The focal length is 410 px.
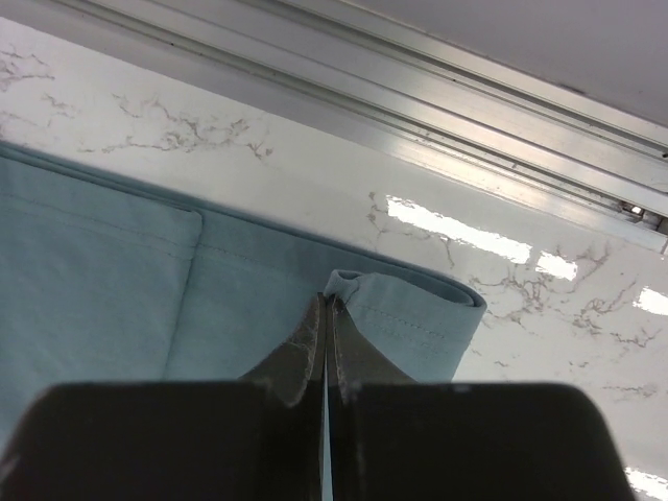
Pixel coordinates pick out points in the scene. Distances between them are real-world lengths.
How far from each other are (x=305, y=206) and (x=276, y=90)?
0.05 m

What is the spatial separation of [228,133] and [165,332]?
0.338 ft

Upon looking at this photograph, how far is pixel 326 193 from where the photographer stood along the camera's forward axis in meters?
0.19

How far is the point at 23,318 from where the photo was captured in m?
0.20

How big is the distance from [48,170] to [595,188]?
0.852 ft

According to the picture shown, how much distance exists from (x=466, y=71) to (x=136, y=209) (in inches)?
6.56

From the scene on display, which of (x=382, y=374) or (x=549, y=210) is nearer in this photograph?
(x=382, y=374)

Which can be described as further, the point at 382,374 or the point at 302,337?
the point at 302,337

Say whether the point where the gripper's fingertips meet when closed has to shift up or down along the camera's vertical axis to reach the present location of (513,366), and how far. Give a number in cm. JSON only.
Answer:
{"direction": "down", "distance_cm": 3.6}

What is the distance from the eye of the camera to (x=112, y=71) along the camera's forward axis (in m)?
0.18

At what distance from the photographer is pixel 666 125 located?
190mm

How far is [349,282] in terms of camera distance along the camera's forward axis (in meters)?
0.16

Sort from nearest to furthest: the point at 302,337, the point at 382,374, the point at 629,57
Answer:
the point at 382,374 → the point at 302,337 → the point at 629,57

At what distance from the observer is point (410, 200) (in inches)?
7.39

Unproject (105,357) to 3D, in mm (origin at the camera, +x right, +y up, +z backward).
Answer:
(-116, -55, -208)

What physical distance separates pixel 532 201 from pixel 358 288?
3.86 inches

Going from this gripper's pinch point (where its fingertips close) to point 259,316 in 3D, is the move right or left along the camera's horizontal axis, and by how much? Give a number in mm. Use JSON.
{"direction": "left", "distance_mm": 34}

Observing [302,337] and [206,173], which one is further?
[206,173]

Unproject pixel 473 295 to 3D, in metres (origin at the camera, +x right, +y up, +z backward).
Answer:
(0.064, -0.020, -0.184)

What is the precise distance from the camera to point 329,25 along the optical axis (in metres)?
0.18

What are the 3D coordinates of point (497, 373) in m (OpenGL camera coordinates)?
(0.082, -0.060, -0.201)

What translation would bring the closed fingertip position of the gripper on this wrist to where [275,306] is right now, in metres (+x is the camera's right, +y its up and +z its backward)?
(-0.026, -0.006, -0.050)

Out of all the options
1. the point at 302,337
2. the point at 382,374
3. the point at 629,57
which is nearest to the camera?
the point at 382,374

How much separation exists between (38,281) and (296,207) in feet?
0.44

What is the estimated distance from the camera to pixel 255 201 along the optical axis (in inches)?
7.51

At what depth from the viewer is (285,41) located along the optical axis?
18.4 cm

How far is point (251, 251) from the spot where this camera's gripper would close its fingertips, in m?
0.06
